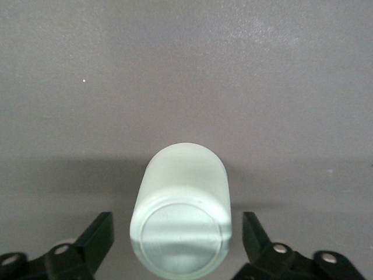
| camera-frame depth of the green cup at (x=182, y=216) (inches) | 4 |
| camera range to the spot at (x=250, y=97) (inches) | 8 |
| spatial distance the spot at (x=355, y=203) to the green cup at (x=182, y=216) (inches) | 7 |
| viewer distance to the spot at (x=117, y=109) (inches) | 8 |
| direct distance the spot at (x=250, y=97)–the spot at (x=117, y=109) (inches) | 4 |
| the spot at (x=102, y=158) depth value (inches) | 8 |
